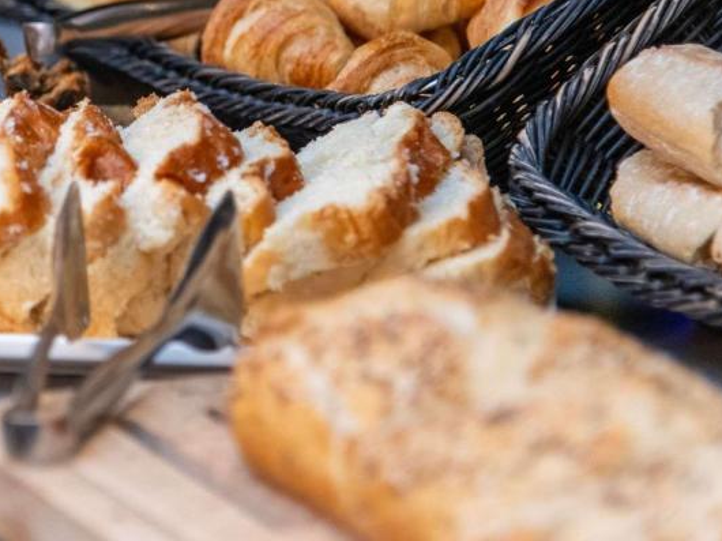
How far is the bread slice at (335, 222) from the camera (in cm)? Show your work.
Edge pixels: (426, 117), (246, 311)
Real size: about 10.5 cm
Size in pixels = sqrt((426 - 246)^2 + (311 - 117)^2) = 265 px
Focal length: about 3050 px
Depth = focal length * real size / size in pixels = 3050 * 10.5 / 265 = 120.8 cm
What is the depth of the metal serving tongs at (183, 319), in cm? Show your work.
Edge pixels: (230, 192), (9, 455)
Real size: about 12.8 cm
Size in pixels = sqrt((230 - 9)^2 + (455 - 192)^2) = 344 px
Depth = focal length * real size / size in pixels = 3050 * 12.8 / 344 = 113.5 cm
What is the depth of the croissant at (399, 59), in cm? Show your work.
Edge pixels: (331, 89), (446, 48)
Real size: about 5.7 cm
Size in pixels = sqrt((446 - 331)^2 + (89 - 48)^2) = 122 px
Depth = focal length * real size / size in pixels = 3050 * 5.7 / 122 = 142.5 cm
